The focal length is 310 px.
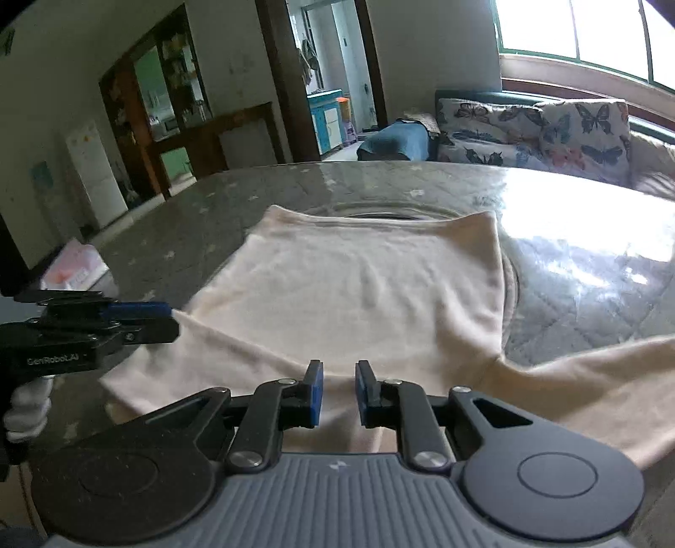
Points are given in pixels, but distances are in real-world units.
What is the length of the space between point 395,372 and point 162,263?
1.202 ft

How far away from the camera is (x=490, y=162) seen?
1.321 metres

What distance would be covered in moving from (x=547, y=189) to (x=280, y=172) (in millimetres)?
515

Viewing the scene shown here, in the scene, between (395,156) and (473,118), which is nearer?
(395,156)

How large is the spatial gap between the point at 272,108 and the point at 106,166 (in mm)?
2597

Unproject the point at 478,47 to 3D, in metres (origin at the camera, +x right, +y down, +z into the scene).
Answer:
(0.847, -1.468, 1.292)

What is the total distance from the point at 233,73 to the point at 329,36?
6.663 ft

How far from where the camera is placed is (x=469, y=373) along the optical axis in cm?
16.9

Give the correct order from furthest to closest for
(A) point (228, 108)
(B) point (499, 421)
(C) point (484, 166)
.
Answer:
(A) point (228, 108) → (C) point (484, 166) → (B) point (499, 421)

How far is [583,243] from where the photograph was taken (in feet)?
0.867

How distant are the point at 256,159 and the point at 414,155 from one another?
1.755 metres

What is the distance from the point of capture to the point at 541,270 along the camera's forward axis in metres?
0.246

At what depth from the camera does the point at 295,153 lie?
7.848 ft

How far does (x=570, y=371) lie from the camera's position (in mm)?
149

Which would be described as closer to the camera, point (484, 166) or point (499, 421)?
point (499, 421)

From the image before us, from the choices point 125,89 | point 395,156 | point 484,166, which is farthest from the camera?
point 125,89

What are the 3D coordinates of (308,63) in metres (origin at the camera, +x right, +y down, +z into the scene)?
(-0.339, -2.788, 3.046)

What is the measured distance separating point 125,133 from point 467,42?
4.283 m

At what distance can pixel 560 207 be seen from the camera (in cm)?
33.1

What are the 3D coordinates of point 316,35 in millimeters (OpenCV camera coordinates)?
(-266, -3363, 3059)

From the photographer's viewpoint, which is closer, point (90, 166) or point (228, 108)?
point (228, 108)

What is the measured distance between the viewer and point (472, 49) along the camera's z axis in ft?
4.324

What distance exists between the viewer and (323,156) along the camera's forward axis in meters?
3.061
